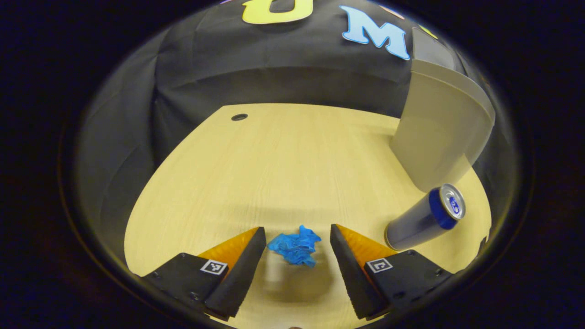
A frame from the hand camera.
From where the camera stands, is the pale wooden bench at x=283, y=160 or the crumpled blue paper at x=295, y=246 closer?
the crumpled blue paper
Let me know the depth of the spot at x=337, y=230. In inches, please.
roughly 5.1 inches
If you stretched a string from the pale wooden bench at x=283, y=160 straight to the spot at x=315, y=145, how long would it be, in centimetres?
roughly 8.8 centimetres
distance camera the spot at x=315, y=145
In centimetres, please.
roughly 32.5 centimetres
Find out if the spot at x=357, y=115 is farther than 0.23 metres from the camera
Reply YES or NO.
YES
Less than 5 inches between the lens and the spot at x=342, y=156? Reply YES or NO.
NO
